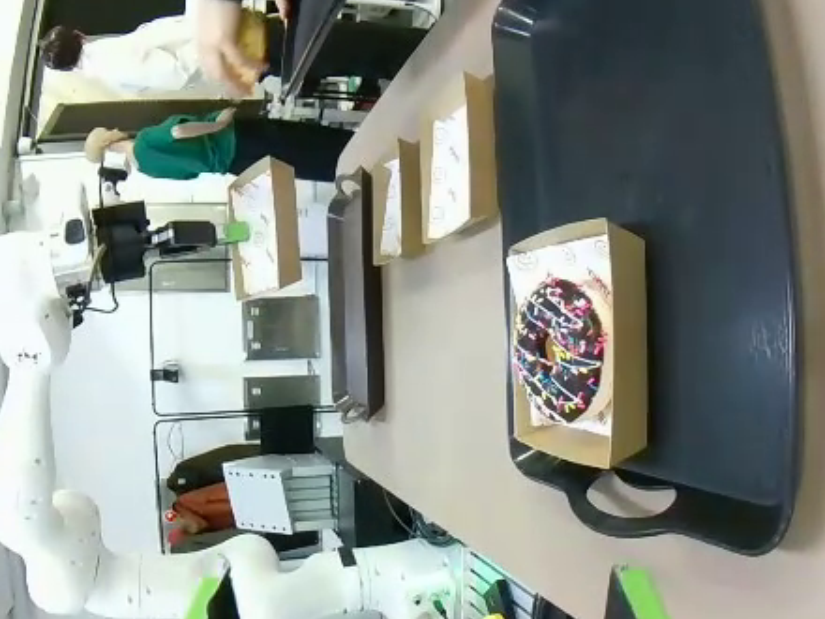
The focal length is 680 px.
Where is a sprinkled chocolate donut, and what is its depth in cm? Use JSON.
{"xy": [561, 340], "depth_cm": 41.7}
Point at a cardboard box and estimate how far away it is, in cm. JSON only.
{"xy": [261, 196], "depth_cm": 72.1}
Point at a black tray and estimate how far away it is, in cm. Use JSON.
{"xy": [636, 92], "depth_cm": 37.8}
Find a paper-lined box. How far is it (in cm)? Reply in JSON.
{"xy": [469, 184], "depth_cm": 57.6}
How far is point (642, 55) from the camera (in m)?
0.368
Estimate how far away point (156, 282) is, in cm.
432.0
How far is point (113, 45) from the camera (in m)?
2.097
